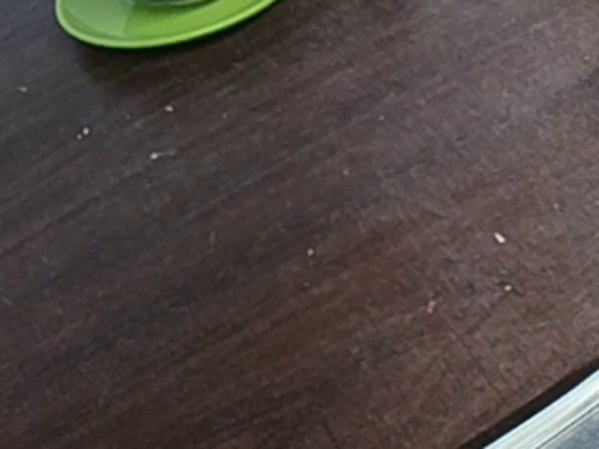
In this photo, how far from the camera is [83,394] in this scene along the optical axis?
0.217 metres

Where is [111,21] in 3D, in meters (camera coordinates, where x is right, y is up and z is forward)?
(-0.101, 0.112, 0.330)

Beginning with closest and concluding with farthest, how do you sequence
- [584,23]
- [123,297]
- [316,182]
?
[123,297] → [316,182] → [584,23]

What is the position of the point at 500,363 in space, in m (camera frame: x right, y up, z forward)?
(0.067, -0.046, 0.205)

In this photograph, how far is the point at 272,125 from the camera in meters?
0.284

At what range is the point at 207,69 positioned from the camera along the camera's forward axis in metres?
0.315

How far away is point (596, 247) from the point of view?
0.225 m

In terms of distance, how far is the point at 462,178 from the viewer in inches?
9.92

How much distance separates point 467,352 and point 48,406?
15.0cm

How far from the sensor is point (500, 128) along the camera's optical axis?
265 millimetres

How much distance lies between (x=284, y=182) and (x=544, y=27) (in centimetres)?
16.0

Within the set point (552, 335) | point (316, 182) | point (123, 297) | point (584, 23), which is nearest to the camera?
point (552, 335)

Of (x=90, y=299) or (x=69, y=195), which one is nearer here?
(x=90, y=299)

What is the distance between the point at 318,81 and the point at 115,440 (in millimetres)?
183

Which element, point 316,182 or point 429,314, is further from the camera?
point 316,182

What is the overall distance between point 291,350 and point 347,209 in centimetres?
6.3

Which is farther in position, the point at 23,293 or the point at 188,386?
the point at 23,293

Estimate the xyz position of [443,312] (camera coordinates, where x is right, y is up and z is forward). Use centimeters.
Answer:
(5.0, -3.0, 21.8)

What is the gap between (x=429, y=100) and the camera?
0.280m

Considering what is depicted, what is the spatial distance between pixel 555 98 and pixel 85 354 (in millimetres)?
227

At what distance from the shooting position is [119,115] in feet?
0.998

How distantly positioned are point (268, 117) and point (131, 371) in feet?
0.425

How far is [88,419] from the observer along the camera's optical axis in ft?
0.691
